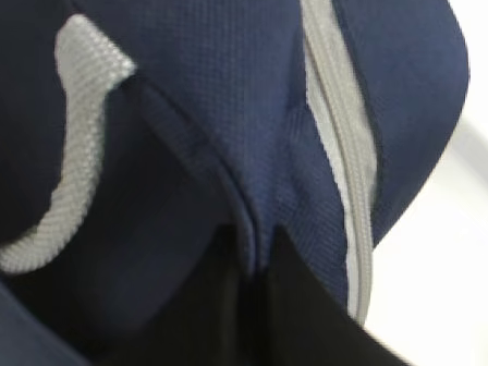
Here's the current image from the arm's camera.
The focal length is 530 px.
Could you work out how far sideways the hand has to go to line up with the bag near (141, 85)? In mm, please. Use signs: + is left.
+24
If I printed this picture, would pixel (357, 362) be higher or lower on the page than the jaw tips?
lower
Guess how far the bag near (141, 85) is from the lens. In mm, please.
112
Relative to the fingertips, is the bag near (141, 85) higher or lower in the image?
higher
